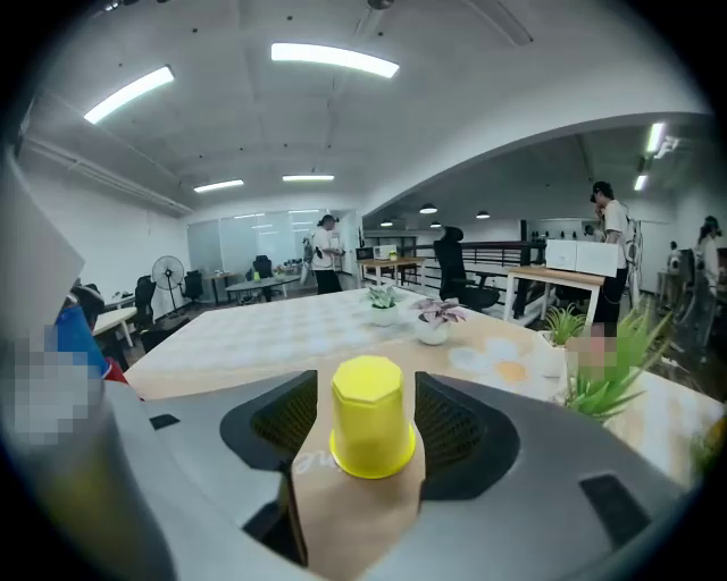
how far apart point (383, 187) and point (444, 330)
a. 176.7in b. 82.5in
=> a
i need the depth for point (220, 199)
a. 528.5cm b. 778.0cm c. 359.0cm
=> c
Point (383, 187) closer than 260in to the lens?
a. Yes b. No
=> a
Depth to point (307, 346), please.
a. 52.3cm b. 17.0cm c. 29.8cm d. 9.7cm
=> c
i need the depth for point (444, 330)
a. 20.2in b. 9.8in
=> b
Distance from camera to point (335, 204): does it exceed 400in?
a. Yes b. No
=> b
